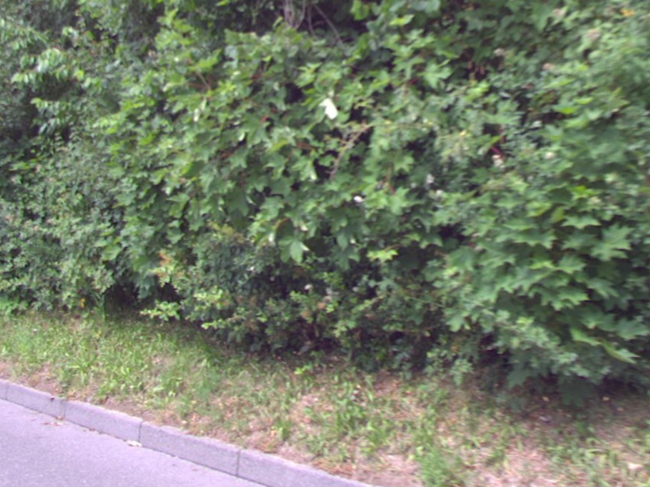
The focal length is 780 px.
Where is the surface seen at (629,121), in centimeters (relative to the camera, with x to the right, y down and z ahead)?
(142, -55, 368)

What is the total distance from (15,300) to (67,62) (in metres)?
2.58

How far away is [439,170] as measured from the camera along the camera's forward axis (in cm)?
425

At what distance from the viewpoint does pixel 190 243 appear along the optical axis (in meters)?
5.89

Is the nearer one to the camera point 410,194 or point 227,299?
point 410,194

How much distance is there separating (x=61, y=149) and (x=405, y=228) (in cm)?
467

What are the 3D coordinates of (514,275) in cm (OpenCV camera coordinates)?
(90, 15, 374)

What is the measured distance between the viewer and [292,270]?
16.3 feet

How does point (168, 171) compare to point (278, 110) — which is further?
point (168, 171)

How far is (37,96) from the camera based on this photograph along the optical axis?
26.2 ft

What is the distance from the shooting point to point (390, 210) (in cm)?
435

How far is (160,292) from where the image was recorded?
21.4 ft

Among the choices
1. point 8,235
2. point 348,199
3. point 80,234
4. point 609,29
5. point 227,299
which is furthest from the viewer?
point 8,235

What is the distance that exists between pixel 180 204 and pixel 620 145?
2680mm

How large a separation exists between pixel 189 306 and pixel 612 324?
11.6ft

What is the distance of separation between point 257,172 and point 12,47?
3.69 metres

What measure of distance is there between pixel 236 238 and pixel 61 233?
3091mm

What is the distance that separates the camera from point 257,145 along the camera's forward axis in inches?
192

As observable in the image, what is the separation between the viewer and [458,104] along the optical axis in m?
3.84

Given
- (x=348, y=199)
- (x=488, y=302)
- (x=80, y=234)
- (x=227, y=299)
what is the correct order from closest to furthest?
(x=488, y=302) → (x=348, y=199) → (x=227, y=299) → (x=80, y=234)

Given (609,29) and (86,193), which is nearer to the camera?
(609,29)

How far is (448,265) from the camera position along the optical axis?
439 cm

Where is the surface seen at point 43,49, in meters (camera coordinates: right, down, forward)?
(-2.87, -1.92, 7.76)
